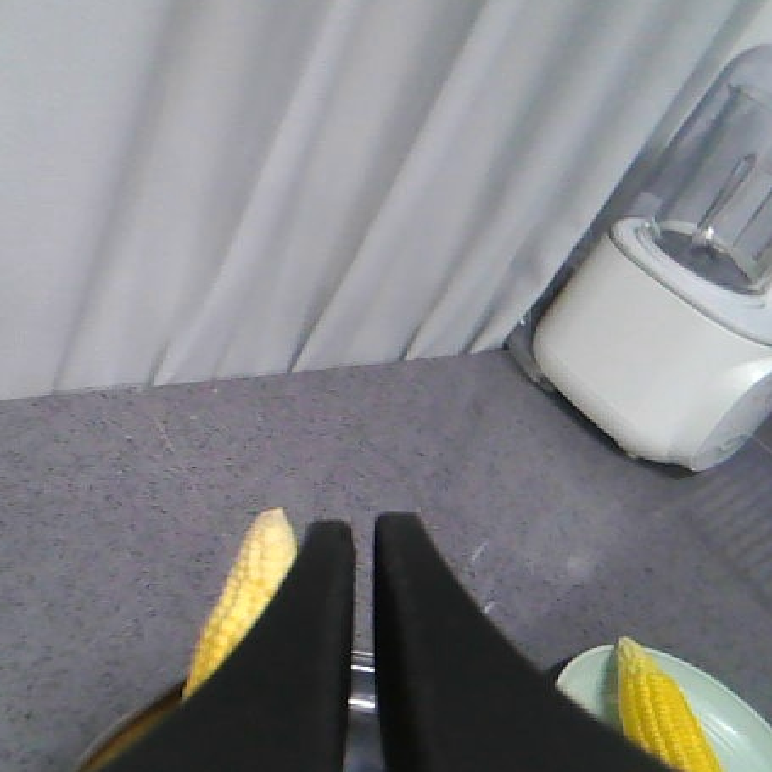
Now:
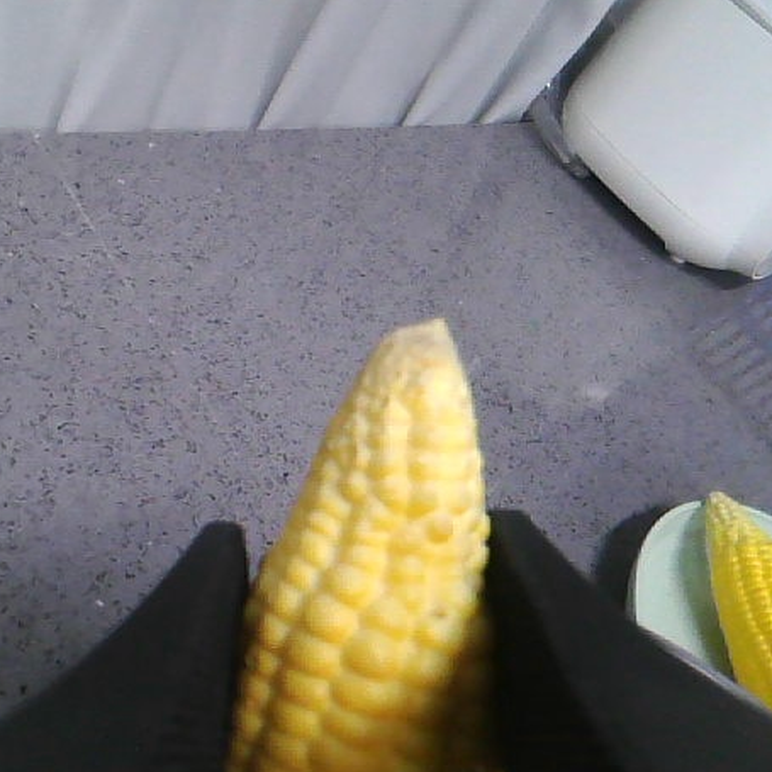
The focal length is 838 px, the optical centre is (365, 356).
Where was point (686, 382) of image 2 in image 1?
[629, 556]
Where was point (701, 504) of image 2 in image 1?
[614, 647]
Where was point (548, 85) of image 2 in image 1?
[521, 321]
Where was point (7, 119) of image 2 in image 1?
[120, 379]
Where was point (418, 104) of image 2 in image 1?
[415, 343]
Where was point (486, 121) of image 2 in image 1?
[471, 351]
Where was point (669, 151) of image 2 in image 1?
[611, 373]
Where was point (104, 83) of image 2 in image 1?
[184, 354]
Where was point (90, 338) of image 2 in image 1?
[169, 526]
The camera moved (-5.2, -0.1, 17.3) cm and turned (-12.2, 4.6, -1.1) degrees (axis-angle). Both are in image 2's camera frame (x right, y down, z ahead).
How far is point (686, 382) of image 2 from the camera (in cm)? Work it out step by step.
In image 1: (629, 556)
Lens distortion: small
Without the rotation = (629, 556) rotated by (12.2, -4.6, 1.1) degrees = (548, 376)
Parallax in x = 548 - 686 = -138 px
Pixels from centre = 548 - 365 = 183 px
Depth = (focal length * move right - pixels from centre * move ahead) / parallax = (838 * (-5.2) - 183 * 17.3) / (-138) = (-4357.6 - 3165.9) / (-138) = -7523.5 / (-138) = 54.5 cm
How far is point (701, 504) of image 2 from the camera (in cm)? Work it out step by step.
In image 1: (614, 647)
Lens distortion: small
Without the rotation = (614, 647) rotated by (12.2, -4.6, 1.1) degrees = (528, 458)
Parallax in x = 528 - 701 = -173 px
Pixels from centre = 528 - 365 = 163 px
Depth = (focal length * move right - pixels from centre * move ahead) / parallax = (838 * (-5.2) - 163 * 17.3) / (-173) = (-4357.6 - 2819.9) / (-173) = -7177.5 / (-173) = 41.5 cm
